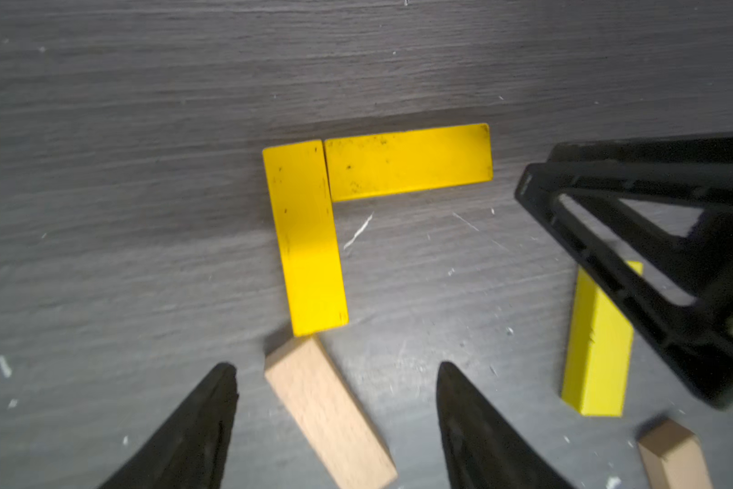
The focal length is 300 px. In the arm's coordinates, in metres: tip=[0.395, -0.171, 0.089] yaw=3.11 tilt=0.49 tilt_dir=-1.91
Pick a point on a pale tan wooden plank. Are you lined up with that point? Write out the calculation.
Pale tan wooden plank: at (327, 414)
Going straight down, the gripper lands at: (310, 318)
Error right in the picture ~ 0.008 m
Error up in the picture ~ -0.047 m
Picture right, in the arm's axes = (cos(yaw), sin(yaw)) = (cos(3.11), sin(3.11)) = (-1.000, 0.032)
Picture up, in the arm's axes = (-sin(yaw), cos(yaw)) = (-0.032, -1.000)
Move = error right * picture right + error up * picture up = 0.008 * (-1.000, 0.032) + (-0.047) * (-0.032, -1.000) = (-0.006, 0.047) m
Goal = tip + move = (0.395, -0.171) + (-0.006, 0.047) = (0.389, -0.124) m
Length of the move = sqrt((-0.006)**2 + 0.047**2) = 0.047 m
Lined up (within 0.02 m)? 0.047 >= 0.02, so no
